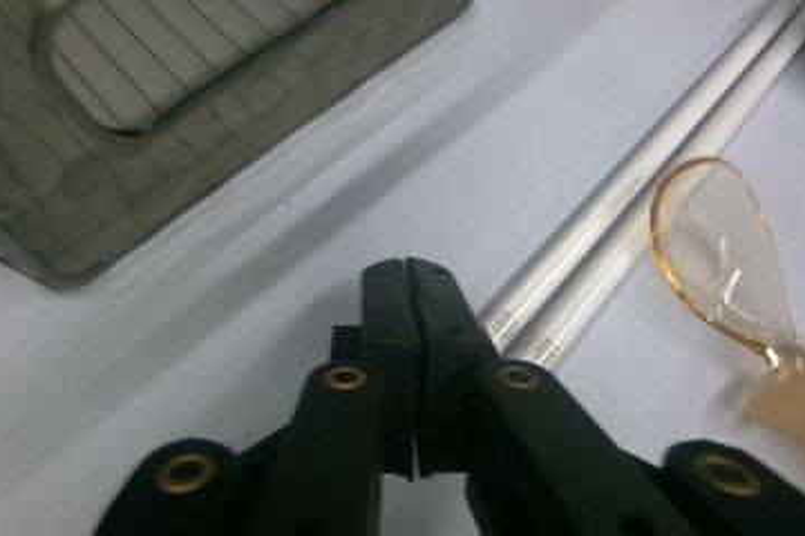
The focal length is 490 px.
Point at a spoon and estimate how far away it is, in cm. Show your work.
Pixel: (712, 237)
Edge pixels: (680, 166), (794, 433)
Apparent size = sqrt((794 - 680)^2 + (433 - 166)^2) = 290 px
Real size: about 6.8 cm
Depth = focal length * real size / apparent size = 490 * 6.8 / 290 = 11.5 cm
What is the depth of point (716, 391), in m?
0.109
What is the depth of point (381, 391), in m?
0.068
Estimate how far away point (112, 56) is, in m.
0.149
